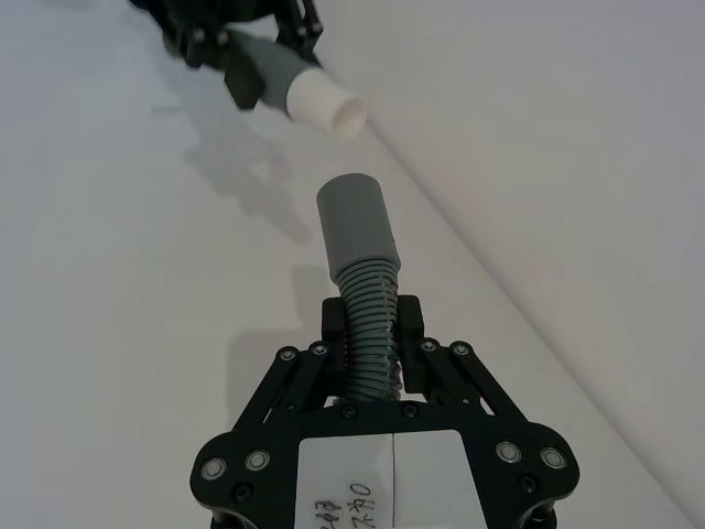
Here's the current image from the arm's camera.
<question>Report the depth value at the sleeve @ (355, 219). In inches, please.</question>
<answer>6.7 inches</answer>
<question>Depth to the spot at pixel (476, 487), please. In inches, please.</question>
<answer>3.8 inches</answer>
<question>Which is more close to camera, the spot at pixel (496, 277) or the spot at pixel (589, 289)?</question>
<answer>The spot at pixel (589, 289)</answer>
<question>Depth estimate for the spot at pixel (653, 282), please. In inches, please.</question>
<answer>12.7 inches</answer>
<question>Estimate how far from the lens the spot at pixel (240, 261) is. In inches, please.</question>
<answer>13.2 inches</answer>
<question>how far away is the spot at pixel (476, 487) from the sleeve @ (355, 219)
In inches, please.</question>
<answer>4.0 inches</answer>
